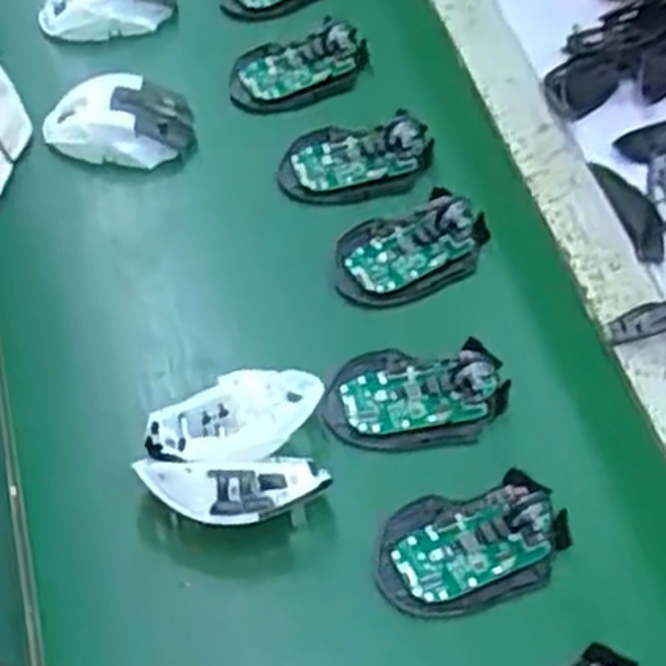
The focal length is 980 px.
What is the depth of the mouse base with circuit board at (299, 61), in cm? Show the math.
Edges: (230, 96), (366, 44)
Physical size ≈ 11.8 cm
Size in the image = √((366 − 230)² + (96 − 44)²) = 146 px
Depth = focal length × physical size ÷ size in the image = 980 × 11.8 ÷ 146 = 79.2 cm
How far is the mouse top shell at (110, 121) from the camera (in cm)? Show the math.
Edges: (43, 122), (196, 138)
Physical size ≈ 11.9 cm
Size in the image = √((196 − 43)² + (138 − 122)²) = 154 px
Depth = focal length × physical size ÷ size in the image = 980 × 11.9 ÷ 154 = 75.7 cm
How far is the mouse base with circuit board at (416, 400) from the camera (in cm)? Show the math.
Edges: (321, 413), (511, 383)
Physical size ≈ 12.4 cm
Size in the image = √((511 − 321)² + (413 − 383)²) = 192 px
Depth = focal length × physical size ÷ size in the image = 980 × 12.4 ÷ 192 = 63.3 cm
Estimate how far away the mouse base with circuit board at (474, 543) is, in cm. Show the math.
Edges: (375, 581), (569, 519)
Physical size ≈ 12.0 cm
Size in the image = √((569 − 375)² + (581 − 519)²) = 204 px
Depth = focal length × physical size ÷ size in the image = 980 × 12.0 ÷ 204 = 57.6 cm
